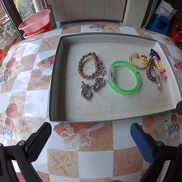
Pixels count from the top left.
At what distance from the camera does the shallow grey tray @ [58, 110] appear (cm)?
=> 17.4 centimeters
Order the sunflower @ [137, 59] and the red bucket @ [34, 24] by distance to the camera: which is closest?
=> the sunflower
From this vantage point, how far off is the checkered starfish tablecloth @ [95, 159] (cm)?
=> 14.2 centimeters
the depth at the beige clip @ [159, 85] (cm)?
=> 17.6 centimeters
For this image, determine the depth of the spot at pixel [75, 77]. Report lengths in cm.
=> 19.9 centimeters
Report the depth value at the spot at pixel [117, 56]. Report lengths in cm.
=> 21.9 centimeters
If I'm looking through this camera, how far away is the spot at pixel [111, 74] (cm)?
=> 18.1 centimeters
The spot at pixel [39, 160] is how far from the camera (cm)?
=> 13.7 centimeters
